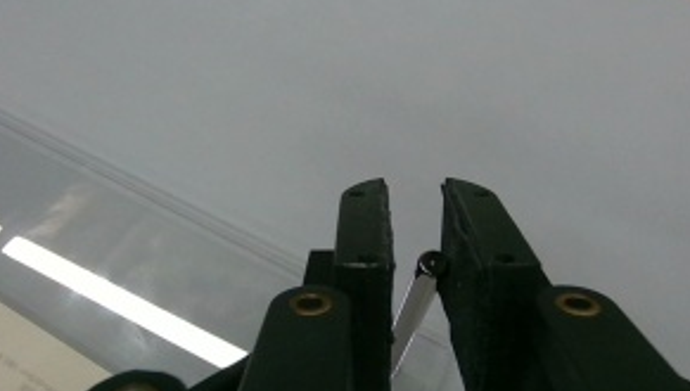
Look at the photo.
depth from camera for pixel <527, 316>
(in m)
0.074
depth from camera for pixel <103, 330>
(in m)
0.154
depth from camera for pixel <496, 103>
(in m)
0.213
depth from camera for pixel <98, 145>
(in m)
0.190
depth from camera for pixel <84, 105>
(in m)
0.199
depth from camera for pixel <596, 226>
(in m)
0.183
